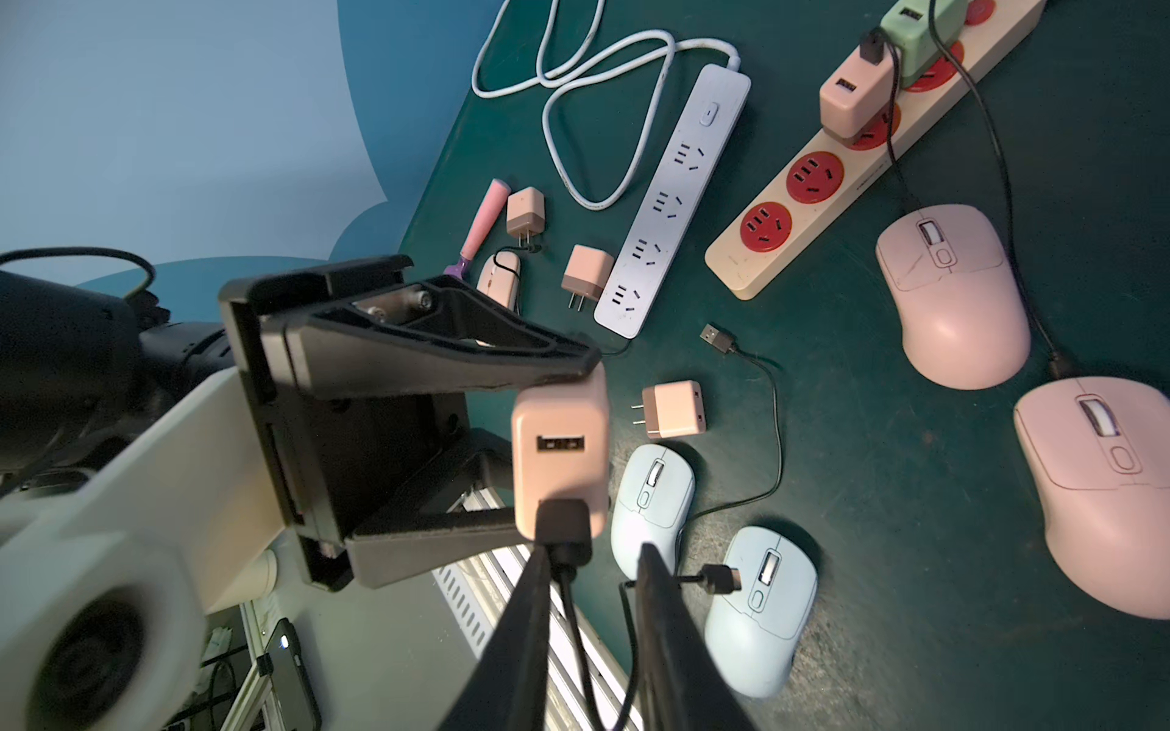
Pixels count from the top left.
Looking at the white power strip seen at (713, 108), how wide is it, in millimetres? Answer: Somewhere near 44 millimetres.
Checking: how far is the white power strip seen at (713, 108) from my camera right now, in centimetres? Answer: The camera is 34.8 centimetres from the white power strip seen at (713, 108).
